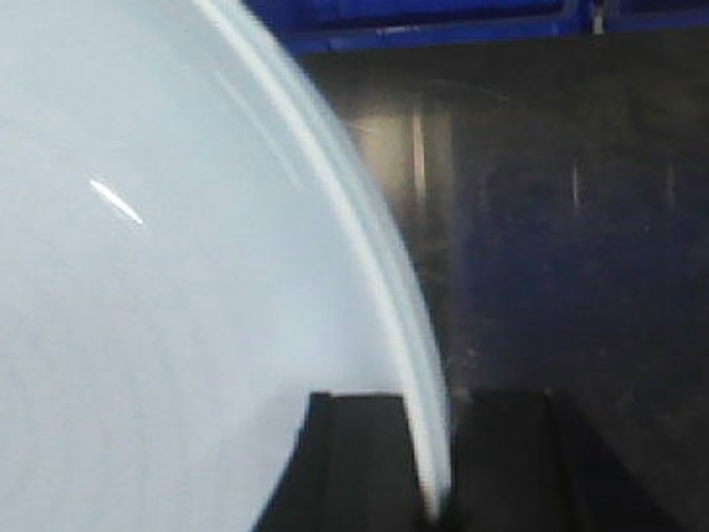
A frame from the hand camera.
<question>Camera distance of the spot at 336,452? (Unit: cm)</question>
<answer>Estimated at 10.1 cm.</answer>
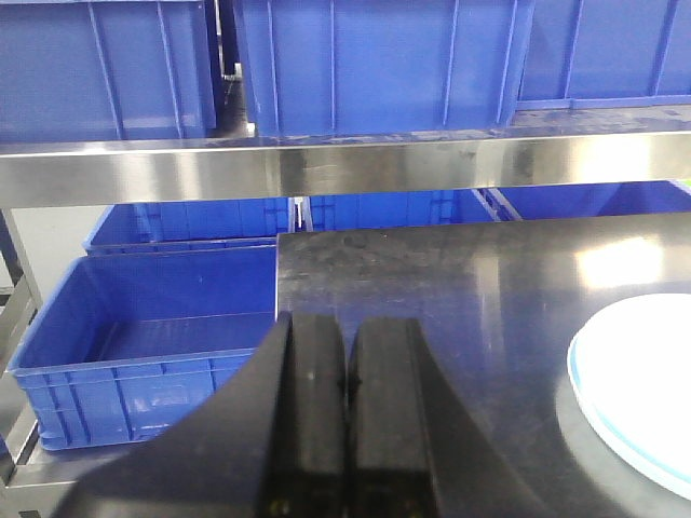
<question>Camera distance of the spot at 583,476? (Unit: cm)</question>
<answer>Estimated at 33.5 cm.</answer>
